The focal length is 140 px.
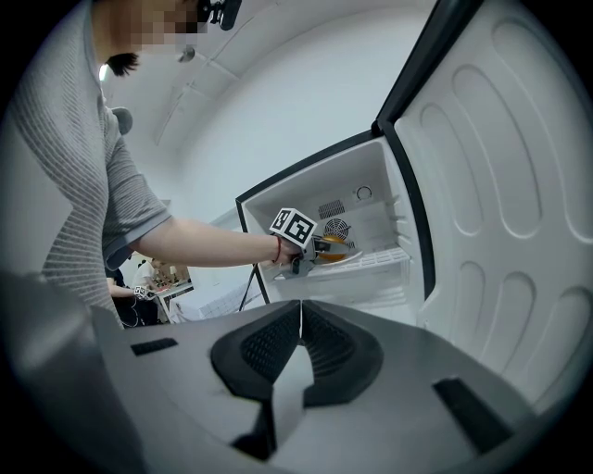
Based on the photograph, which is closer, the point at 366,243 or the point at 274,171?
the point at 366,243

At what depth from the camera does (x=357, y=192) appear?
43.4 cm

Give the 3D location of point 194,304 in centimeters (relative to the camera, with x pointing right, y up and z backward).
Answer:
(-90.3, -61.2, -96.8)

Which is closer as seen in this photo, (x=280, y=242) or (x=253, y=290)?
(x=280, y=242)

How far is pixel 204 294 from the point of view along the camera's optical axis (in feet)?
3.810

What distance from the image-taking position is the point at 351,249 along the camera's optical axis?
467mm

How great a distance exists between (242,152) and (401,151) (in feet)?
4.818

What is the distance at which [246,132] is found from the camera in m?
1.184

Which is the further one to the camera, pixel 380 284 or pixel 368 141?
pixel 380 284

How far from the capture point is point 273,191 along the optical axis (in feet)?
1.129

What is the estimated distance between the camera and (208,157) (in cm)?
152.4

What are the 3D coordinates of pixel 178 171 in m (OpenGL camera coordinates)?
(-2.251, 1.152, -2.016)

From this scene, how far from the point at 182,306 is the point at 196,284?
1438mm

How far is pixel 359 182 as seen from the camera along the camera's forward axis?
1.376 ft

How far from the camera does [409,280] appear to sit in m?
0.282

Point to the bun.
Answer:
(332, 256)

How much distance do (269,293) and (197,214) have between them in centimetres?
200.2

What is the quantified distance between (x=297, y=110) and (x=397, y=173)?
116.7cm
